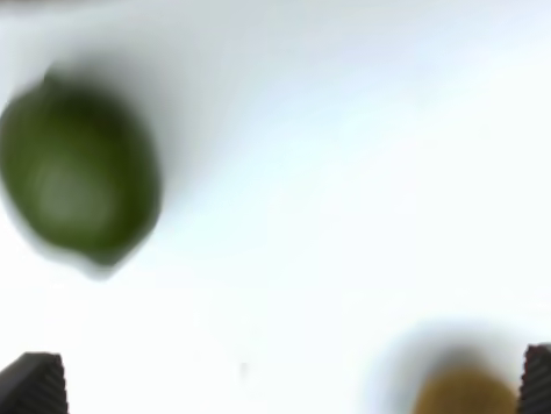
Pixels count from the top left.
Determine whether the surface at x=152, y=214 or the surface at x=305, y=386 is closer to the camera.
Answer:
the surface at x=152, y=214
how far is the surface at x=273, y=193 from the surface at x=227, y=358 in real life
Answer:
about 84 millimetres
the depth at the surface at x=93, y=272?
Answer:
about 317 millimetres
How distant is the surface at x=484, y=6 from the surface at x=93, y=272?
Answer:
about 202 millimetres
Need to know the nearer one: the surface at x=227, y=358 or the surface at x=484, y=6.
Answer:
the surface at x=484, y=6
